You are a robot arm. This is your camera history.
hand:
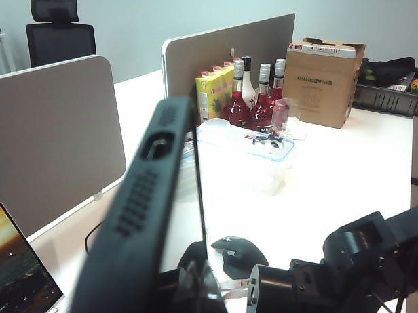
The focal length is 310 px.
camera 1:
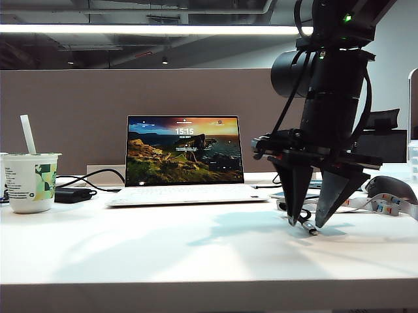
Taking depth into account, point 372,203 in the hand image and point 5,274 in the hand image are 0.79 m apart.
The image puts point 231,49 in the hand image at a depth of 1.19 m.
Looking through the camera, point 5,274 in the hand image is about 0.48 m away.
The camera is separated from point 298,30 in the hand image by 2.09 m.
